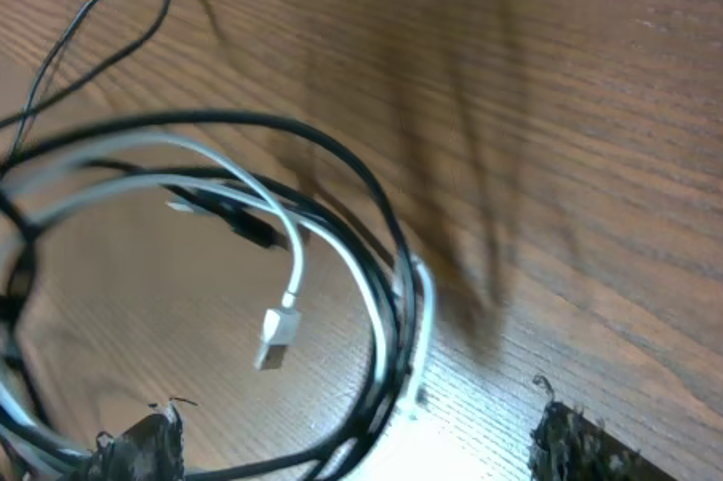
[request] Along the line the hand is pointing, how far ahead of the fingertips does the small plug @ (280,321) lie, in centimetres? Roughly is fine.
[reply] Around 20 centimetres.
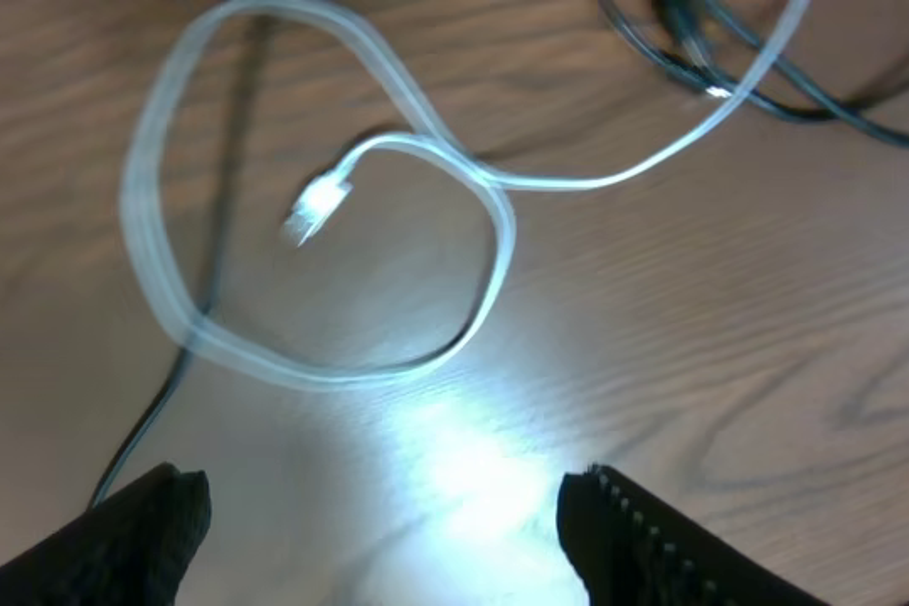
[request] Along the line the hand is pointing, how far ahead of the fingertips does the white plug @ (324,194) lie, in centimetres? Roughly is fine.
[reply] Around 17 centimetres.
